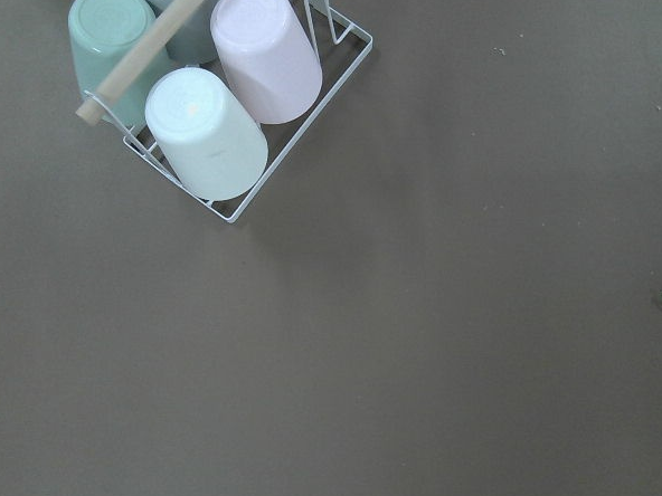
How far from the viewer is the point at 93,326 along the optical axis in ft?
1.556

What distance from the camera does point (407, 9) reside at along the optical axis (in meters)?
0.523

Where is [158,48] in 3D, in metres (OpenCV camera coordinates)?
(-0.117, -0.135, 0.353)

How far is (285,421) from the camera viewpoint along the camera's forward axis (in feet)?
1.502

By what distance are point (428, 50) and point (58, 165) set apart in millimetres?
377

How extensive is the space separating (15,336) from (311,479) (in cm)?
29.9

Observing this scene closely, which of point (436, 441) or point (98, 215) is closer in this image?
point (436, 441)

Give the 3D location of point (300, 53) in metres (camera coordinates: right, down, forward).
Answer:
(-0.022, -0.141, 0.377)

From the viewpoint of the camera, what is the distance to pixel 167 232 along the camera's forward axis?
48.8 cm

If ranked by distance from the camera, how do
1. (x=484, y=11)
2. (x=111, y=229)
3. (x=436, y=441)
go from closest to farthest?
(x=436, y=441)
(x=111, y=229)
(x=484, y=11)

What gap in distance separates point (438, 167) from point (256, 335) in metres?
0.232

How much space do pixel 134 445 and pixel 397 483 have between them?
0.233m

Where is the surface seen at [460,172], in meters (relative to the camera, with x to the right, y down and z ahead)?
(0.122, -0.071, 0.494)

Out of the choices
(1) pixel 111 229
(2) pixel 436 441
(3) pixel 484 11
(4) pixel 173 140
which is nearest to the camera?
(4) pixel 173 140

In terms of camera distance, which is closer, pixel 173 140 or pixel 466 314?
pixel 173 140

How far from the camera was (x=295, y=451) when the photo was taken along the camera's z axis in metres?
0.453

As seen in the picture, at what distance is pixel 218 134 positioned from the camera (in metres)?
0.347

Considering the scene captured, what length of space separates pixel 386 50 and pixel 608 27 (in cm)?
22.1

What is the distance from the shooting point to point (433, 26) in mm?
519

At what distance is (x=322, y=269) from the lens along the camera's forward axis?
0.480 meters

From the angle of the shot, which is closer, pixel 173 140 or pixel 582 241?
pixel 173 140

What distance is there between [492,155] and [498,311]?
0.482 feet

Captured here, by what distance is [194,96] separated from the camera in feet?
1.120
